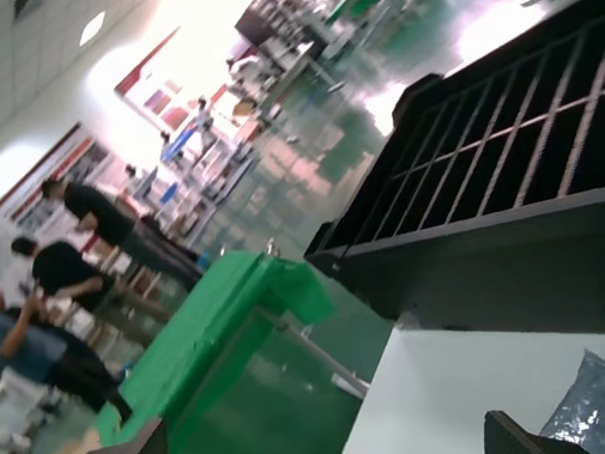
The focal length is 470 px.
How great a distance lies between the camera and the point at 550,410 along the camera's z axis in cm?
39.7

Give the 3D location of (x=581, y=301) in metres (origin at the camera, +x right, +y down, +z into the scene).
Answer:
(0.237, 0.063, 0.402)

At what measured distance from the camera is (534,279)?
407 millimetres

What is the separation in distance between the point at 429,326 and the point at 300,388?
1.741 m

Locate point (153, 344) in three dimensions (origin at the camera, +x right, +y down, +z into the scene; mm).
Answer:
(-513, 406, 1607)

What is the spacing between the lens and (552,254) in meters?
0.372

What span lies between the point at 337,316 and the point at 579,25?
1938mm

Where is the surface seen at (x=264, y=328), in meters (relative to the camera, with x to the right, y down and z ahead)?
(-0.134, 0.356, 1.641)

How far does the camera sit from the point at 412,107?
0.705 m

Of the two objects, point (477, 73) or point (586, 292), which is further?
point (477, 73)

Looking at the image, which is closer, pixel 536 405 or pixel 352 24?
pixel 536 405

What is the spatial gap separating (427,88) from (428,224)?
27.7 centimetres

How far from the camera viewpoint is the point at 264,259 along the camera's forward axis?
4.207ft

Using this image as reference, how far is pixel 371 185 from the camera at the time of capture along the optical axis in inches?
24.73

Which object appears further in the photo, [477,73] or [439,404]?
[477,73]

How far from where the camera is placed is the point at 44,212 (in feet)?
22.968

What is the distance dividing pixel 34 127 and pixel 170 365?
719.6cm

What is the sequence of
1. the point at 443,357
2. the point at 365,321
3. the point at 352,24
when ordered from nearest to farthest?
the point at 443,357 → the point at 365,321 → the point at 352,24

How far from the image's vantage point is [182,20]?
8.060 m

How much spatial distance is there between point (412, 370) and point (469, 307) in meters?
0.114

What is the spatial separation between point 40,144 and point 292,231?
17.560 ft

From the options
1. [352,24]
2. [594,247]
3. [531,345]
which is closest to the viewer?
[594,247]

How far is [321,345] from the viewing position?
2254 mm
